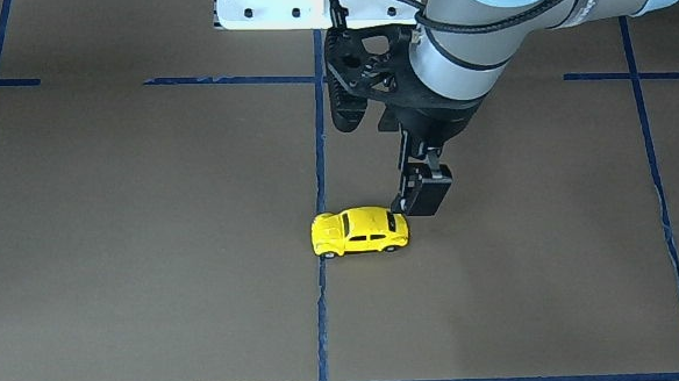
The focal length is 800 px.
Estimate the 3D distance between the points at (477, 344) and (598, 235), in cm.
20.1
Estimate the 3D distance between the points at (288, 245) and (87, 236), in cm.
22.3
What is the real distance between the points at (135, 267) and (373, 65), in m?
0.400
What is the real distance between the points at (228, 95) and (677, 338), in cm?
59.4
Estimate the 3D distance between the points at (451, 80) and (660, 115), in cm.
50.1
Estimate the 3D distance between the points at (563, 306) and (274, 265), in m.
0.321
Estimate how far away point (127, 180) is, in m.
0.925
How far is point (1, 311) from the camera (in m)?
0.852
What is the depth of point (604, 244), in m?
0.918
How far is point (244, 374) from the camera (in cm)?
83.4
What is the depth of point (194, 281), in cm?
87.9
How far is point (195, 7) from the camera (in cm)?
102.6
